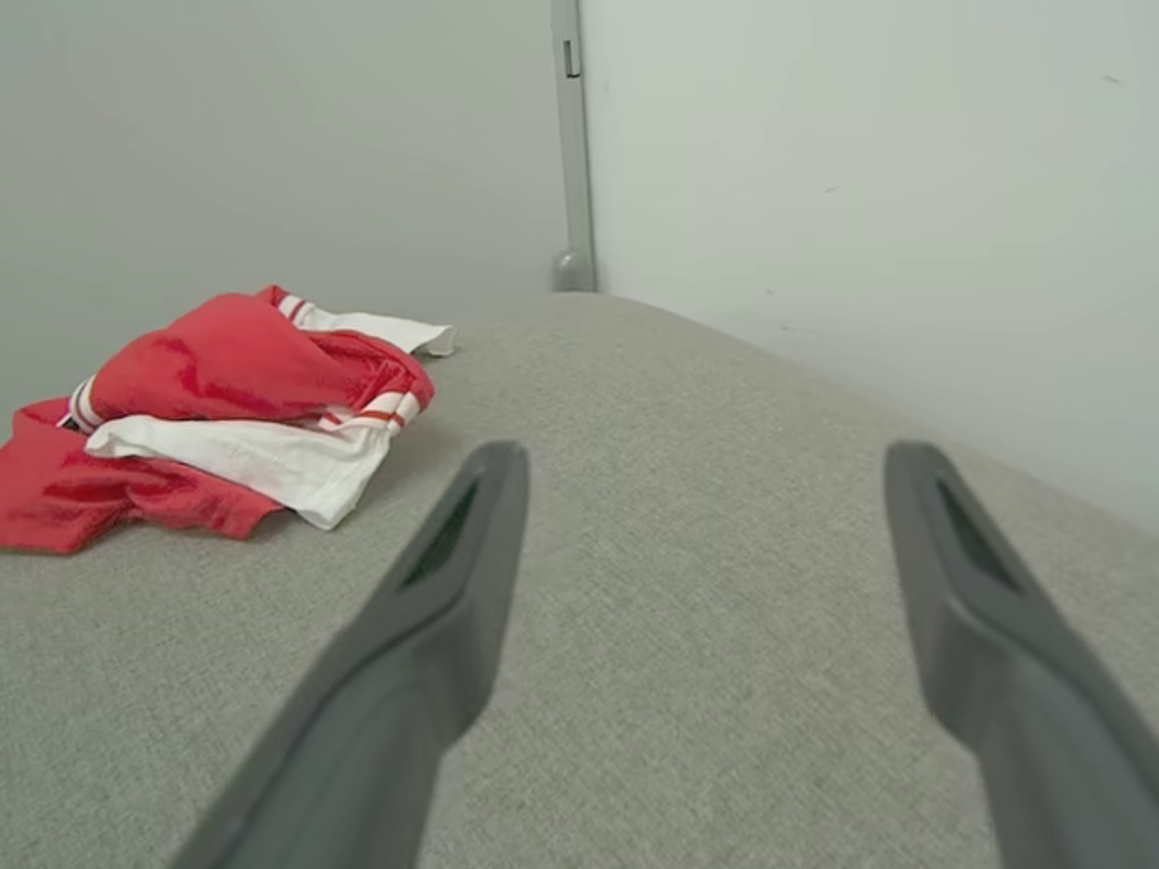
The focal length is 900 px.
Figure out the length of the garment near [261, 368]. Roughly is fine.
Roughly 0.21 metres.
